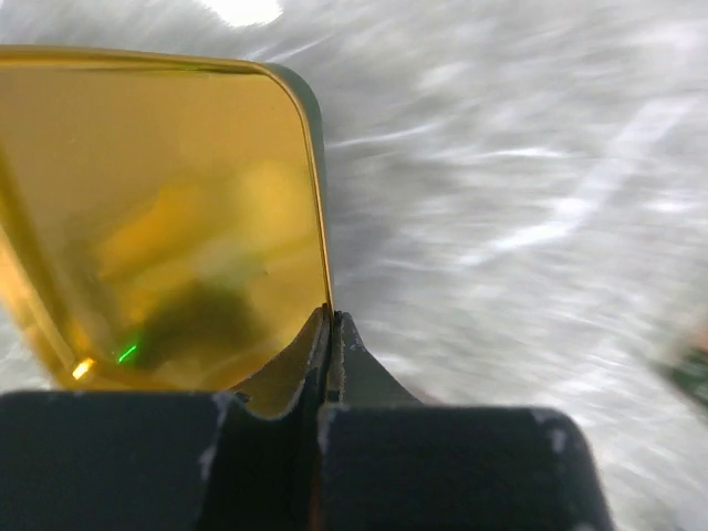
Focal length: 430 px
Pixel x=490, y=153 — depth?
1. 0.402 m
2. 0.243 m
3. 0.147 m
2
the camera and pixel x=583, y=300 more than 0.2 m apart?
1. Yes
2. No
1
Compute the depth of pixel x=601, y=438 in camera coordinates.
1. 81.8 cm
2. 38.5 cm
2
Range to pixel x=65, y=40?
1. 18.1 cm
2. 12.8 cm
1
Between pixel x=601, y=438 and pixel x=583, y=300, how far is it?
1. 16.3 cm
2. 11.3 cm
1
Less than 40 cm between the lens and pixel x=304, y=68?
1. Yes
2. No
1
